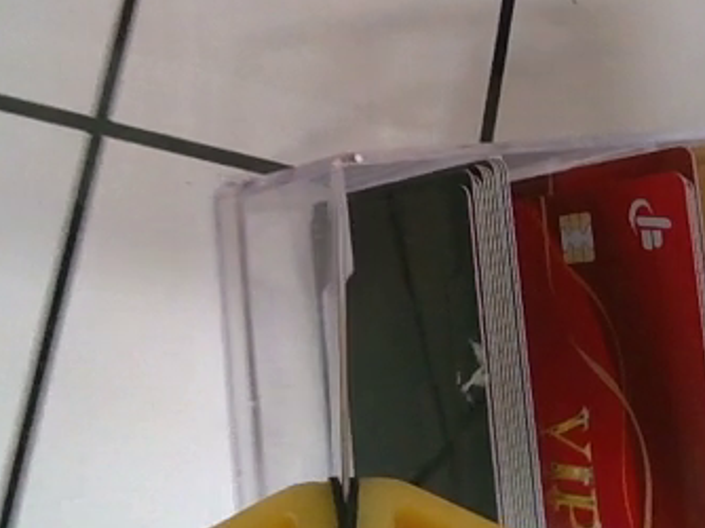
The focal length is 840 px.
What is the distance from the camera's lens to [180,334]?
20.1 centimetres

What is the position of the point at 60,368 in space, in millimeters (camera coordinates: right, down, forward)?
(-68, 24, 192)

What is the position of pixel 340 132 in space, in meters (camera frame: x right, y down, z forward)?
(-0.003, -0.034, 0.216)

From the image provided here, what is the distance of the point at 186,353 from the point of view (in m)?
0.201

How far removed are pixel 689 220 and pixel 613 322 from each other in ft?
0.086

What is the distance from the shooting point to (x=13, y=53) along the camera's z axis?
193 mm

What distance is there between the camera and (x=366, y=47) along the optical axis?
0.220m

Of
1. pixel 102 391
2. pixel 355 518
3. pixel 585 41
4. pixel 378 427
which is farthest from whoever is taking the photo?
pixel 585 41

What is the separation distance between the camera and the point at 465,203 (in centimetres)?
15.6

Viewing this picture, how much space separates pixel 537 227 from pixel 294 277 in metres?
0.059

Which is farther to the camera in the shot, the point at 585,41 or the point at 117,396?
the point at 585,41

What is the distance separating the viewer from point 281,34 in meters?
0.213

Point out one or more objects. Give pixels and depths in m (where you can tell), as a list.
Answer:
- black plastic card (406, 343): 0.158 m
- credit cards (617, 385): 0.175 m
- clear plastic box (279, 322)

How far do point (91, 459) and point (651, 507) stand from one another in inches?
4.82

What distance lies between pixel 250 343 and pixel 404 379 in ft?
0.189

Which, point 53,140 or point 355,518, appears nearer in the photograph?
point 355,518

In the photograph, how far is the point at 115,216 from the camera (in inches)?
7.79

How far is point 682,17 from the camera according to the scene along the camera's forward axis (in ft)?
0.822
